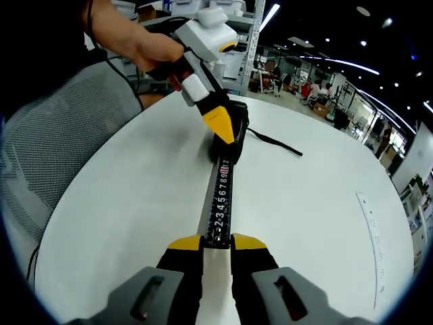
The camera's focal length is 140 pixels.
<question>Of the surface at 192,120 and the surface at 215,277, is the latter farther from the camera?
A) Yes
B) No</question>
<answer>B</answer>
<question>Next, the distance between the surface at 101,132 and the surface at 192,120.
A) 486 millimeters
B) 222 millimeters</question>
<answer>B</answer>
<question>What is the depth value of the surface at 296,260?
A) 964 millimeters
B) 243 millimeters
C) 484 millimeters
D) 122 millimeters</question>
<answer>D</answer>
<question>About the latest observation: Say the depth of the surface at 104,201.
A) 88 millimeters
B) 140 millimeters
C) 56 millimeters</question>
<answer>B</answer>
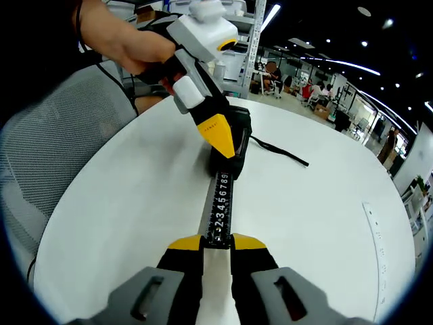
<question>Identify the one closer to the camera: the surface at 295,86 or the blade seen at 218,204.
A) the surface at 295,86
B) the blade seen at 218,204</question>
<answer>B</answer>
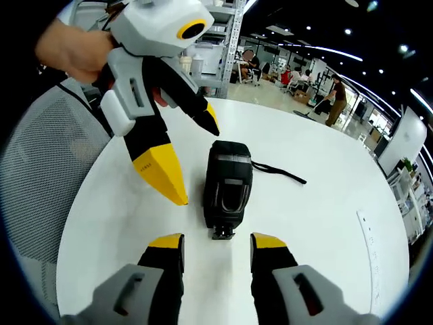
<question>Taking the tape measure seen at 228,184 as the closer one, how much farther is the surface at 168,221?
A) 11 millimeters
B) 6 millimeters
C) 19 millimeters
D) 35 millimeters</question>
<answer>D</answer>
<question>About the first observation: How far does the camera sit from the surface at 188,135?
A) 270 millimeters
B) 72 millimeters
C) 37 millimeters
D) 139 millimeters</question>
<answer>A</answer>
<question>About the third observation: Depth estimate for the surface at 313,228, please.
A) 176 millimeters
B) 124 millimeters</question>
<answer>A</answer>
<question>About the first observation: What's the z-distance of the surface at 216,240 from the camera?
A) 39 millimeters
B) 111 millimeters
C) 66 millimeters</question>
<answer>B</answer>
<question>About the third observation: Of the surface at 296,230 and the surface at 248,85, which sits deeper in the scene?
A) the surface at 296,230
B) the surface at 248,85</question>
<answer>B</answer>
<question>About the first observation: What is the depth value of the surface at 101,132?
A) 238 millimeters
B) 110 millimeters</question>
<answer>A</answer>
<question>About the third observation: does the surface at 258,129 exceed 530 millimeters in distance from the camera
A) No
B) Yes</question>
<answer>A</answer>
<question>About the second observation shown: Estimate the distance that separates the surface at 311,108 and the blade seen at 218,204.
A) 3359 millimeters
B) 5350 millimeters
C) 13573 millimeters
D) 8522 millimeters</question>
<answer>B</answer>
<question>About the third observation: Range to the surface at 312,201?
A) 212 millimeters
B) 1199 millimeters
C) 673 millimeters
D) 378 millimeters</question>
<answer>A</answer>
